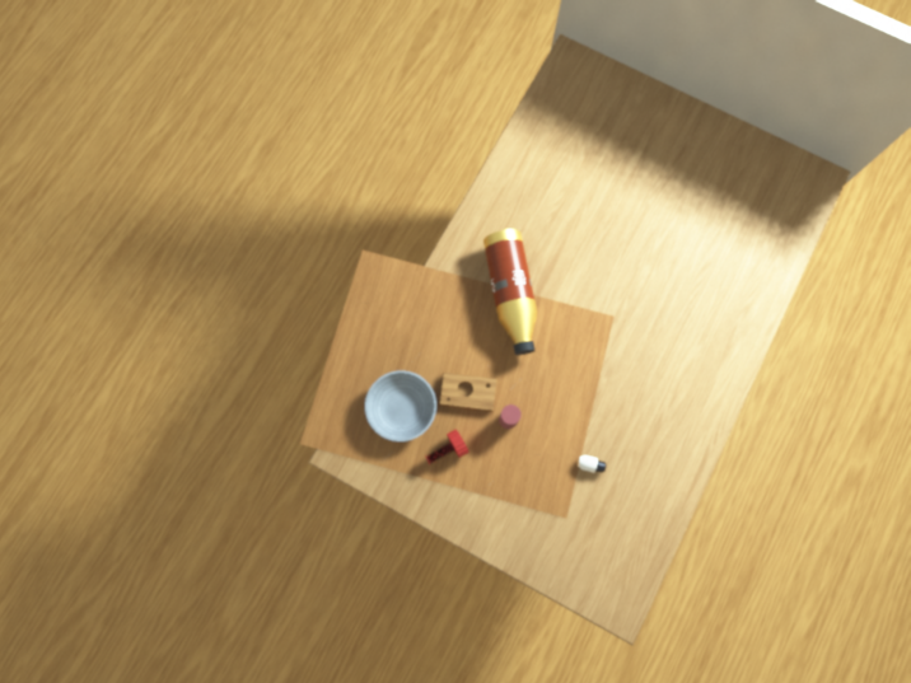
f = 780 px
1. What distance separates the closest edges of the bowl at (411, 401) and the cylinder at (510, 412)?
Roughly 9.1 cm
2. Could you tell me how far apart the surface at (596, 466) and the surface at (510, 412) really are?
Roughly 14.3 cm
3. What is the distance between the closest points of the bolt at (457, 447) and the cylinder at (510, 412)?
Roughly 6.1 cm
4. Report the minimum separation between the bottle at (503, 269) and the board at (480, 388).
Roughly 4.4 cm
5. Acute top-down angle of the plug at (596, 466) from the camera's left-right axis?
Roughly 14 deg
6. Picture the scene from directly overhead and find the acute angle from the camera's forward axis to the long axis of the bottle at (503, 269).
Roughly 12 deg
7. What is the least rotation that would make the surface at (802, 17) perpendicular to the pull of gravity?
Roughly 90 deg
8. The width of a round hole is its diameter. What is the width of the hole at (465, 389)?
Roughly 2.3 cm
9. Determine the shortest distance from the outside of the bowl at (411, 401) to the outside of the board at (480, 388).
Roughly 1.0 cm
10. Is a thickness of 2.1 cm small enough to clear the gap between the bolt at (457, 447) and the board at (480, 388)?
Yes
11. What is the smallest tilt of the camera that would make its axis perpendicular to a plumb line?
Roughly 76 deg
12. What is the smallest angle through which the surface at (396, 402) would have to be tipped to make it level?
Roughly 0 deg
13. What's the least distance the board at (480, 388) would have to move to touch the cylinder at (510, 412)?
Roughly 1.1 cm
